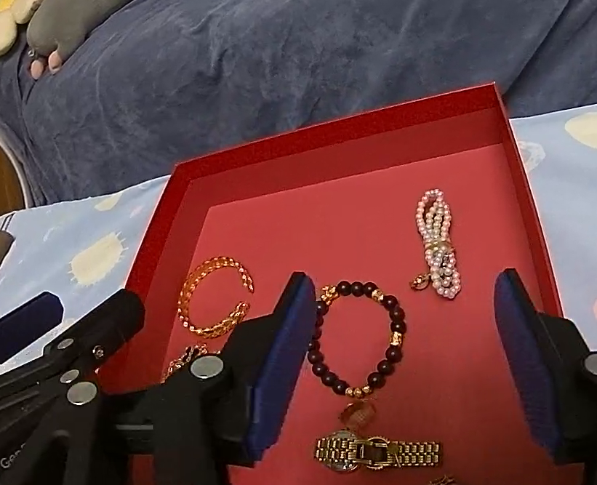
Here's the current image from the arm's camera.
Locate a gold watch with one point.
(x=377, y=452)
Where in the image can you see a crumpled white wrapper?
The camera can't see the crumpled white wrapper from here.
